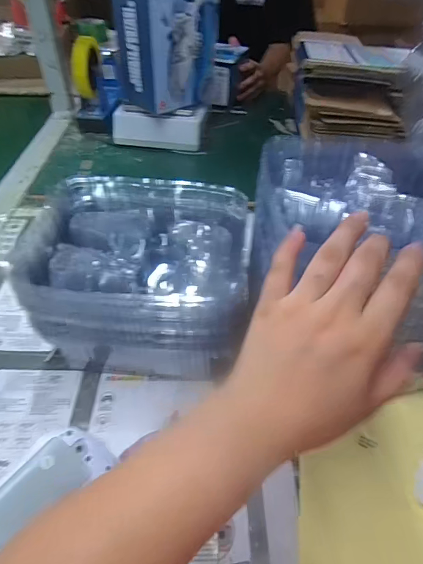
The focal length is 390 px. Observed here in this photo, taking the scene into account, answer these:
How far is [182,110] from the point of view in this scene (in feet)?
2.554

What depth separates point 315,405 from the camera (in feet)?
0.618

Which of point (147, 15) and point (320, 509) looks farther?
point (147, 15)

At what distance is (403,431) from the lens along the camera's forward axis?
0.372 meters

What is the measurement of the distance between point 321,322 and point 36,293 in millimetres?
251

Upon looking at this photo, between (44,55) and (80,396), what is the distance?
75.7cm

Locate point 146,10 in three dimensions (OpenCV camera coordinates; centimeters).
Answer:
(-10.4, -43.3, 61.8)

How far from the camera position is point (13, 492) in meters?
0.285

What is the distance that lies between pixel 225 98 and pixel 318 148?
25.18 inches

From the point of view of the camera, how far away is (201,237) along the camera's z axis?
1.303 feet

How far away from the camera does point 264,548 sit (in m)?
0.305

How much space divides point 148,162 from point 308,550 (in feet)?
2.166

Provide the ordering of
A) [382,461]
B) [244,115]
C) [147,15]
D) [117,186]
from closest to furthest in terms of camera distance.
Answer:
[382,461] → [117,186] → [147,15] → [244,115]

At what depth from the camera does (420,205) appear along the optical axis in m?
0.286

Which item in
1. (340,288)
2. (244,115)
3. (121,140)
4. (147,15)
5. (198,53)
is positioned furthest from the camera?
(244,115)

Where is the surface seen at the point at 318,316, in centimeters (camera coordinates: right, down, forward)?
(5.4, 1.7, 19.5)

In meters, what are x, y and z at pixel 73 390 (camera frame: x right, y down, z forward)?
(-0.139, 0.110, 0.399)

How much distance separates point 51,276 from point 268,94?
885 millimetres

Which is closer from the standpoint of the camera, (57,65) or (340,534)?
(340,534)

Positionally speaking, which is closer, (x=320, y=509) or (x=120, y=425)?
(x=320, y=509)

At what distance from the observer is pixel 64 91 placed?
87.2 centimetres

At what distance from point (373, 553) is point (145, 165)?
0.667 m

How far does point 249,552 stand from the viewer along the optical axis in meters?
0.303
